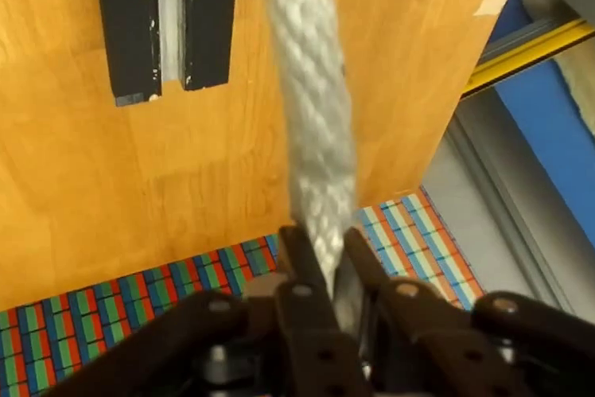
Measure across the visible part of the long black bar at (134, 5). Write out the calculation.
Actual span ≈ 2.6 cm
Edges: (101, 10), (156, 3)
Span in the image = sqrt((156 - 101)^2 + (10 - 3)^2) = 55 px
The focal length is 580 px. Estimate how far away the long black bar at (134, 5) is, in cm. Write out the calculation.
Depth = focal length * actual span / span in the image = 580 * 2.6 / 55 = 27.4 cm
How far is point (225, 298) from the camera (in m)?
0.121
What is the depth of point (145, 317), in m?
0.872
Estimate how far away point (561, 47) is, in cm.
104.3
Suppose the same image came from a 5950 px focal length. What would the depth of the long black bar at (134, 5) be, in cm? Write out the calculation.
Depth = focal length * actual span / span in the image = 5950 * 2.6 / 55 = 281.3 cm
